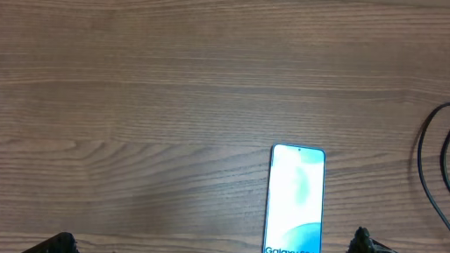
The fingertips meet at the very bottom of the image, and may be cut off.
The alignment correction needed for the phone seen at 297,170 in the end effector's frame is 111 mm to the right and 127 mm down.
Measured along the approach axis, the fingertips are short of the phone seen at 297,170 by 270 mm.
